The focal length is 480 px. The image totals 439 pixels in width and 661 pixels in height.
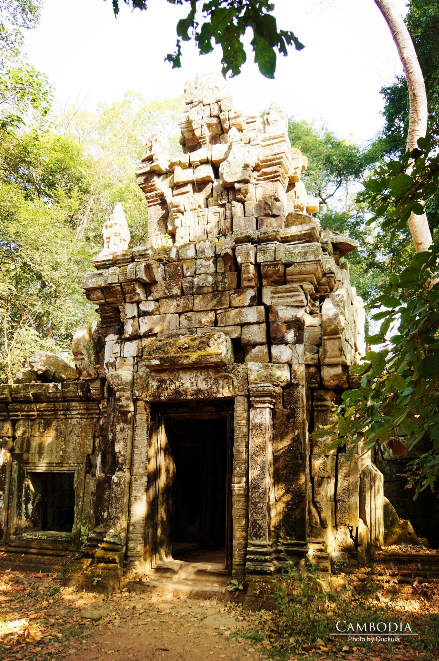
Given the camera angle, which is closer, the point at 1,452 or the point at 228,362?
the point at 228,362

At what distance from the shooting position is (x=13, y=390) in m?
7.78

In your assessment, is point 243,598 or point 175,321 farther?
point 175,321

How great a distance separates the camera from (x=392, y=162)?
2217 mm

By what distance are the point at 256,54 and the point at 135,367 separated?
4.80m

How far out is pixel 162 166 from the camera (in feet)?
25.3

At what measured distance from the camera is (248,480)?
543cm

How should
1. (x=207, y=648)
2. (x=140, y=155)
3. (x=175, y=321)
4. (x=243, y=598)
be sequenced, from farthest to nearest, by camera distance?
(x=140, y=155) > (x=175, y=321) > (x=243, y=598) > (x=207, y=648)

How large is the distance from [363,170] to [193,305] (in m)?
13.4

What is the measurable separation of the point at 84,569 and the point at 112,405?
2.01 m

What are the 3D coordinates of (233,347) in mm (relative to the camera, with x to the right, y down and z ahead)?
(182, 221, 6172)

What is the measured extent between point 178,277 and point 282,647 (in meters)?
4.38

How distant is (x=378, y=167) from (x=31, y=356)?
7206 millimetres

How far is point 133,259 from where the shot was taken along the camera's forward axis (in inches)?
270

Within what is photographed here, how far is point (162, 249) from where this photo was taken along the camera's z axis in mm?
6887

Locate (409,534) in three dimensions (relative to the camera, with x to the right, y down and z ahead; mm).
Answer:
(2255, 2426, 5723)

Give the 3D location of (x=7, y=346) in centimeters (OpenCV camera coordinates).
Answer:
(-647, 48, 1469)

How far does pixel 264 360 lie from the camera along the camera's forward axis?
587 centimetres

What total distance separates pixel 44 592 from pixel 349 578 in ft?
11.8

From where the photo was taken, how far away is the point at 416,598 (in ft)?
16.1

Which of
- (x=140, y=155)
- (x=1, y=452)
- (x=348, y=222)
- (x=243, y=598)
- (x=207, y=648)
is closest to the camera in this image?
(x=207, y=648)

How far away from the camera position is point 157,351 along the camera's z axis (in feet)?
19.6

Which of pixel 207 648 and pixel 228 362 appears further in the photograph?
pixel 228 362
